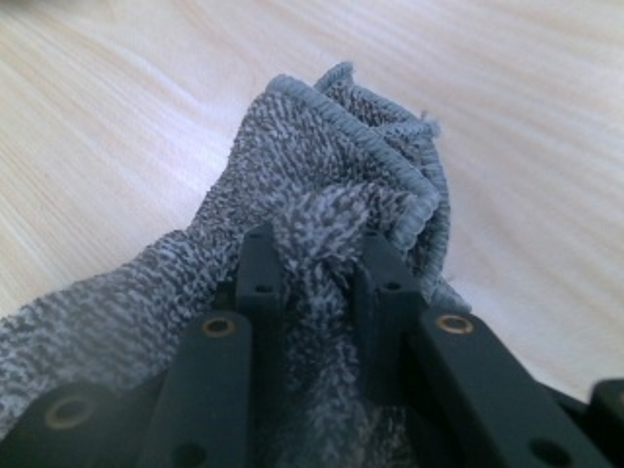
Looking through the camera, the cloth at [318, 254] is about 0.096 m away.
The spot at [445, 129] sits 0.165 m from the camera.
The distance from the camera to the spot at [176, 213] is 0.154 m.
